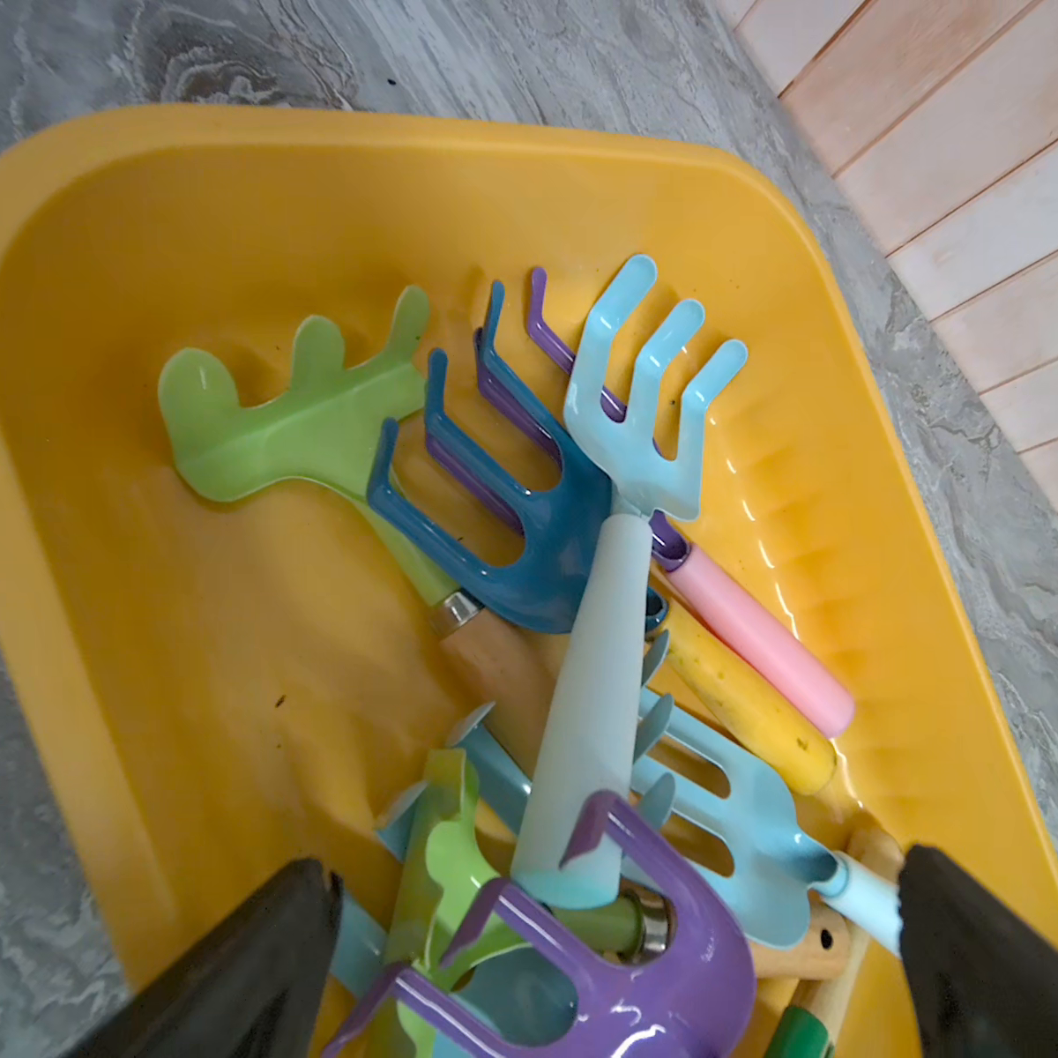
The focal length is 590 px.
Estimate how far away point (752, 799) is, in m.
0.21
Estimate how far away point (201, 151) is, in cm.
10.9
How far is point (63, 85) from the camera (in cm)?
15.4
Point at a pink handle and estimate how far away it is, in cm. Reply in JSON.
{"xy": [711, 592], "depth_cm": 22.2}
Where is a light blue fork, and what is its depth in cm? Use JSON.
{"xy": [588, 729], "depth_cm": 14.6}
